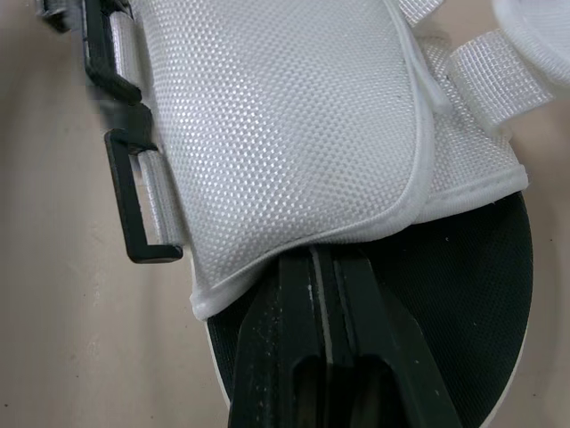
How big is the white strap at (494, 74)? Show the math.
Actual size ~ 2.4 cm
Opposite edges: (473, 40), (520, 114)
Apparent size = sqrt((520 - 473)**2 + (114 - 40)**2) = 88 px
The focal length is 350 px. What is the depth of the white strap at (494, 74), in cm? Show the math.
Distance from the camera = focal length * actual size / apparent size = 350 * 2.4 / 88 = 9.5 cm
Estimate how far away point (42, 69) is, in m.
0.183
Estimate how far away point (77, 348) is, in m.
0.118
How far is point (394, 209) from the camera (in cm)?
7.7
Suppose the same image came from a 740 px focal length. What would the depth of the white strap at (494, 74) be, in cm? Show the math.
Distance from the camera = focal length * actual size / apparent size = 740 * 2.4 / 88 = 20.2 cm
